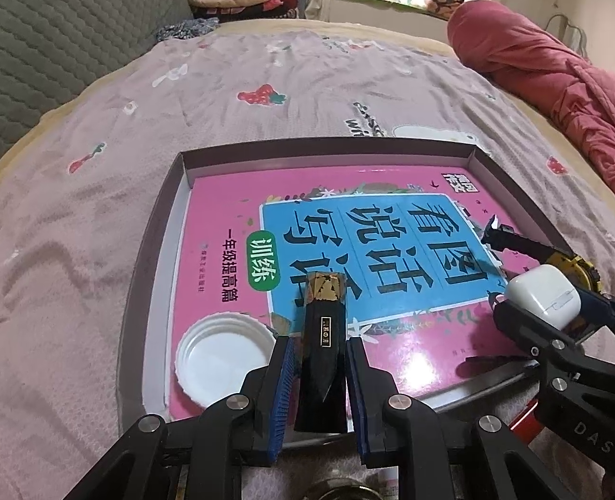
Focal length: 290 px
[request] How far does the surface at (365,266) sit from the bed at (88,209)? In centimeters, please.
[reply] About 24.7 cm
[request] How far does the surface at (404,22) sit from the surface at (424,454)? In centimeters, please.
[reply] About 309.5 cm
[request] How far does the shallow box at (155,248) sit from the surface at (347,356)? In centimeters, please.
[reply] About 13.7 cm
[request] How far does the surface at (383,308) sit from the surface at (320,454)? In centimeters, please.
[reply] About 8.8 cm
